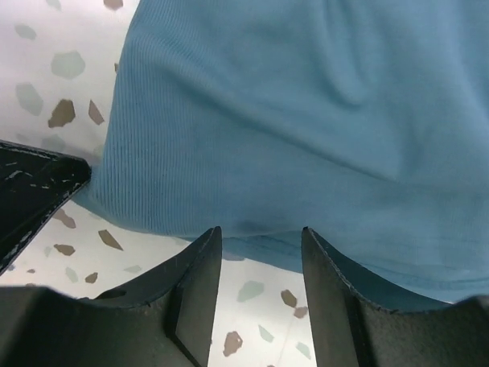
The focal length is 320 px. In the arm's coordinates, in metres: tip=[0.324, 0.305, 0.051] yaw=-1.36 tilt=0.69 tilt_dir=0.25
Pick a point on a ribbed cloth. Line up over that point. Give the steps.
Ribbed cloth: at (355, 120)
Going straight down, the gripper lands at: (263, 219)
Offset right in the picture: about 0.048 m
Offset up in the picture: about 0.055 m
Picture right, in the arm's axes = (cos(yaw), sin(yaw)) = (cos(-1.36), sin(-1.36)) = (0.209, -0.978)
Picture up, in the arm's axes = (-sin(yaw), cos(yaw)) = (0.978, 0.209)
Move = offset right * picture right + offset up * picture up = 0.048 * (0.209, -0.978) + 0.055 * (0.978, 0.209) = (0.064, -0.035) m
Target = tip + move = (0.324, 0.305) + (0.064, -0.035) = (0.388, 0.270) m
Distance to move = sqrt(0.064^2 + (-0.035)^2) = 0.073 m
Lined up to begin with (within 0.02 m)? 0.073 >= 0.02, so no
